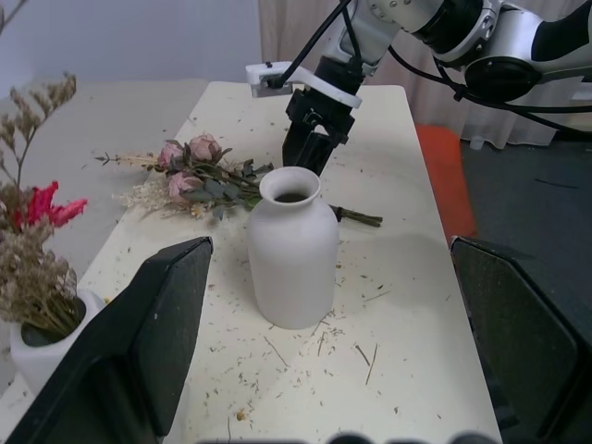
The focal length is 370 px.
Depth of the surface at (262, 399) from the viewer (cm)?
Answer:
It's about 28.5 centimetres away.
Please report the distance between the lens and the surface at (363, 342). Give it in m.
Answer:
The camera is 0.316 metres from the surface at (363, 342).
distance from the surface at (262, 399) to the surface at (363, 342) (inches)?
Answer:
Straight line: 3.8 inches.
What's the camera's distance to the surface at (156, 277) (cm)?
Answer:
Roughly 7.3 centimetres.
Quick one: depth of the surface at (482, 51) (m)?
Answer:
I'd estimate 0.333 metres.
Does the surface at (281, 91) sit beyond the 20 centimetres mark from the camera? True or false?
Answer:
True
